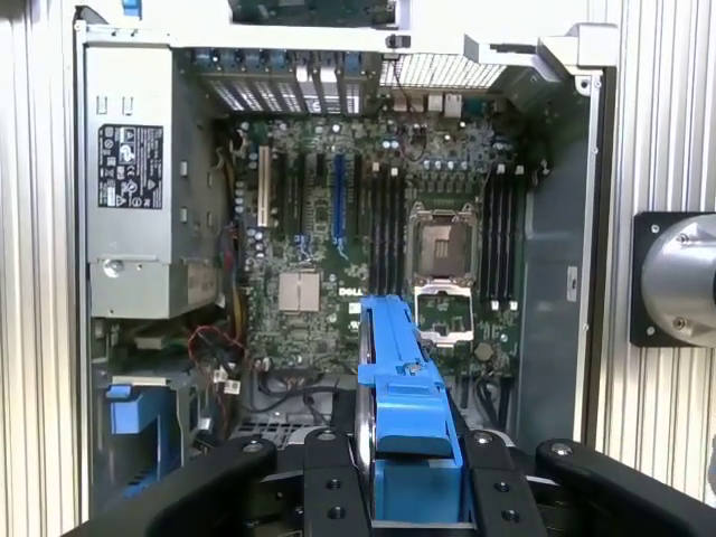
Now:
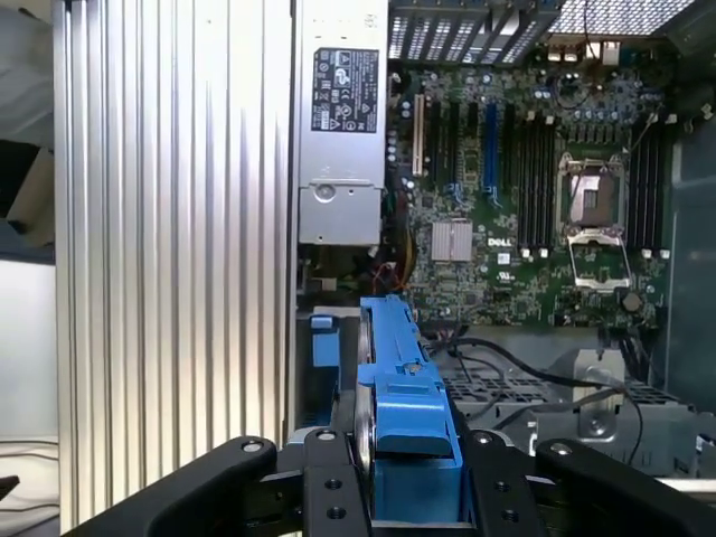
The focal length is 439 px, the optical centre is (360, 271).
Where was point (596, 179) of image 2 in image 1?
[447, 229]
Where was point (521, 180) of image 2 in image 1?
[372, 230]
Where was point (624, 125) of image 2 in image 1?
[477, 174]
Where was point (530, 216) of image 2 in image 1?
[382, 266]
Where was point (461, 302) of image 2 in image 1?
[313, 351]
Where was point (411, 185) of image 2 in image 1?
[259, 236]
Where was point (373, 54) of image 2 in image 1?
[157, 130]
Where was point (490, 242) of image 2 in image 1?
[341, 291]
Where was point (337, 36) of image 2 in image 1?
[121, 113]
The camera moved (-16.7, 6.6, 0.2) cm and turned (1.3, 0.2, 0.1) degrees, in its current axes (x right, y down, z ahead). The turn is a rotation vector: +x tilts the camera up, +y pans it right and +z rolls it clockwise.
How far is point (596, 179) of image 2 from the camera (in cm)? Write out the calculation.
Same point in image 1: (447, 229)
Lens distortion: small
Corrected for the turn = (447, 229) rotated by (-1.3, -0.2, -0.1) degrees = (445, 239)
Parallax in x = 445 - 596 = -151 px
Pixels from centre = 445 - 360 = 85 px
Depth = (focal length * move right - pixels from centre * move ahead) / parallax = (439 * (-16.7) - 85 * 0.2) / (-151) = (-7331.3 - 17) / (-151) = -7348.3 / (-151) = 48.7 cm
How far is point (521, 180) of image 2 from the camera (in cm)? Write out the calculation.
Same point in image 1: (372, 230)
Lens distortion: small
Corrected for the turn = (372, 230) rotated by (-1.3, -0.2, -0.1) degrees = (370, 240)
Parallax in x = 370 - 521 = -151 px
Pixels from centre = 370 - 360 = 10 px
Depth = (focal length * move right - pixels from centre * move ahead) / parallax = (439 * (-16.7) - 10 * 0.2) / (-151) = (-7331.3 - 2) / (-151) = -7333.3 / (-151) = 48.6 cm
